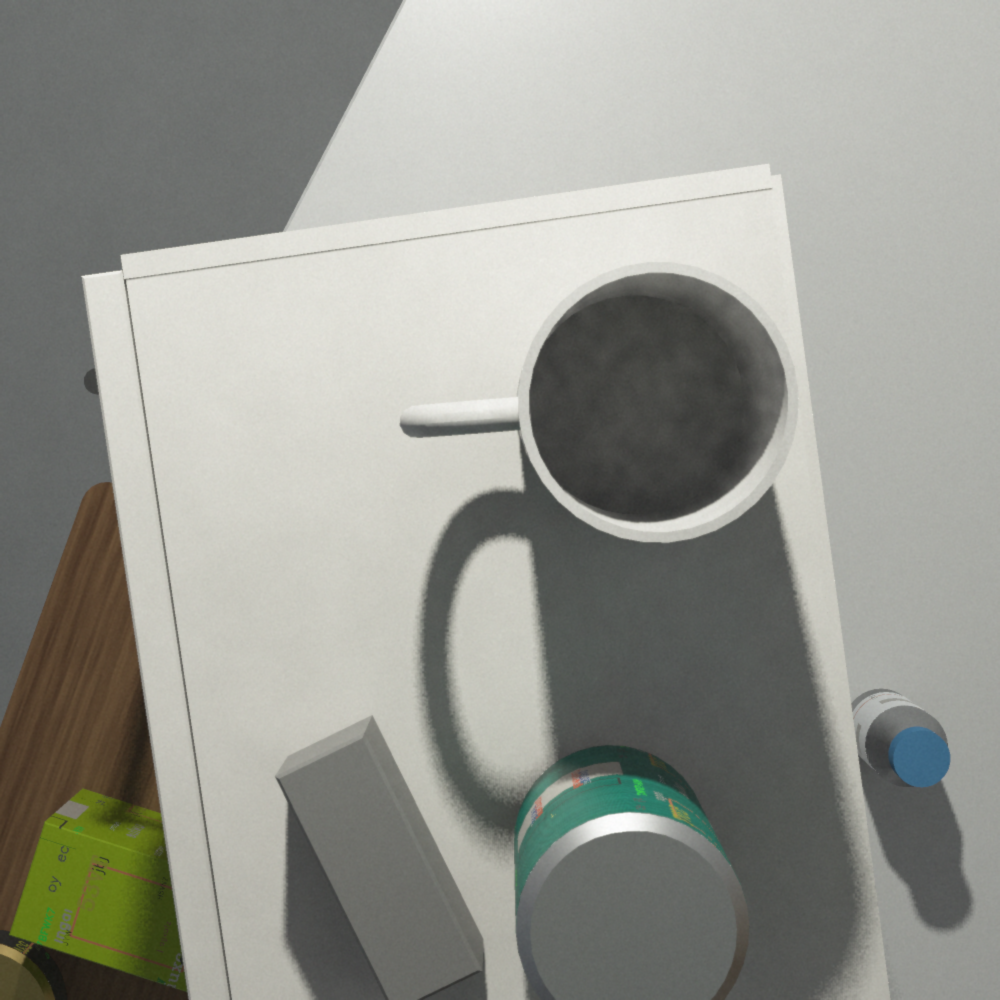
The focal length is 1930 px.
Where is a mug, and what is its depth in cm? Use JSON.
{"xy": [646, 403], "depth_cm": 65.4}
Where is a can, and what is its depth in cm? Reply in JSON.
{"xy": [624, 884], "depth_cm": 54.2}
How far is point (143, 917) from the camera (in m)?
1.034
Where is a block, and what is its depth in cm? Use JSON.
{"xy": [382, 863], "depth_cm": 62.5}
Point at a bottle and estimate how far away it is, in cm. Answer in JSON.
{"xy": [899, 739], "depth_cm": 101.5}
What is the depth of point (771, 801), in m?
0.664
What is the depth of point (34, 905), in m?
1.034
